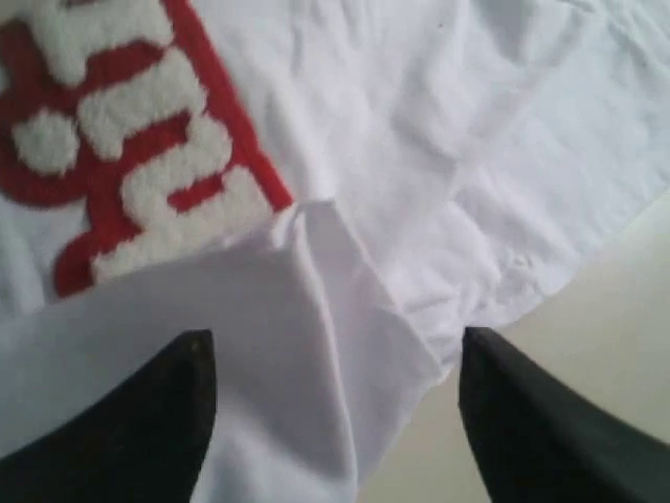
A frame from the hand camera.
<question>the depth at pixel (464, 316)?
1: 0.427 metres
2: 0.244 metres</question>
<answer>2</answer>
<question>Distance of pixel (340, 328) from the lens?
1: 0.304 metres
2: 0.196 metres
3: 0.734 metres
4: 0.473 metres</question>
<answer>2</answer>
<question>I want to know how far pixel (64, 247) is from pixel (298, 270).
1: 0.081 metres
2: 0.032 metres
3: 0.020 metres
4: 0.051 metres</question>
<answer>1</answer>
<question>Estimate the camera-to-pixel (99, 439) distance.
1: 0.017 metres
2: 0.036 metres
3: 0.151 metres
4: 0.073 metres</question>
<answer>4</answer>
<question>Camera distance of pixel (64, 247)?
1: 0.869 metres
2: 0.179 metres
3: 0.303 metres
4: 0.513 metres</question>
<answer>2</answer>
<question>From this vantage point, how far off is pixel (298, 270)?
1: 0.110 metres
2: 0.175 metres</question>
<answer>2</answer>
